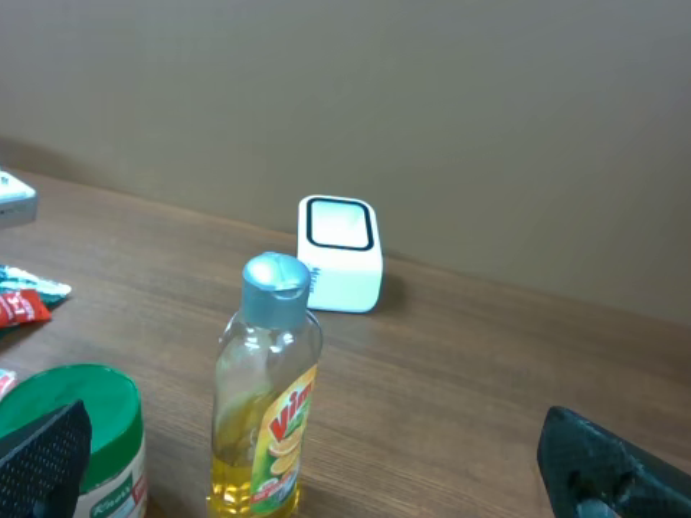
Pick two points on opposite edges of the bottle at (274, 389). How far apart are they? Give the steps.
Real size ≈ 4.5 cm
Edges: (217, 381), (309, 395)
Size in pixels = sqrt((309 - 217)^2 + (395 - 381)^2) = 93 px
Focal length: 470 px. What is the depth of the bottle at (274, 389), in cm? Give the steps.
Distance = focal length * real size / size in pixels = 470 * 4.5 / 93 = 22.7 cm
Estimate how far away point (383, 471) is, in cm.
31.6
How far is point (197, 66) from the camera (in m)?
0.611
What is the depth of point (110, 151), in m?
0.707
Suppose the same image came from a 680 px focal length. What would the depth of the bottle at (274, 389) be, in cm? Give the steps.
Distance = focal length * real size / size in pixels = 680 * 4.5 / 93 = 32.9 cm
